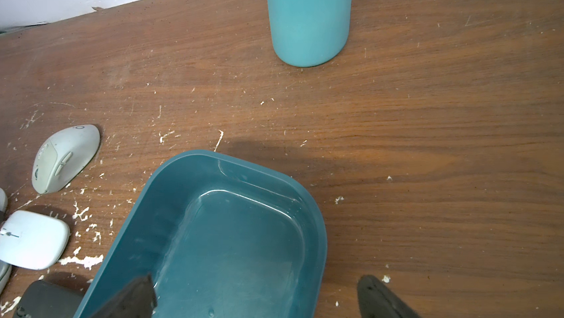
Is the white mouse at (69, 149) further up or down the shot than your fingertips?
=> up
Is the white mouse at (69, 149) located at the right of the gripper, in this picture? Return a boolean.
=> false
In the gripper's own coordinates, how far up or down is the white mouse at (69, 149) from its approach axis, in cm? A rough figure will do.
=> down by 3 cm
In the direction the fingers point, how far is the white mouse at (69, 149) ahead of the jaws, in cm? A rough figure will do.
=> 21 cm
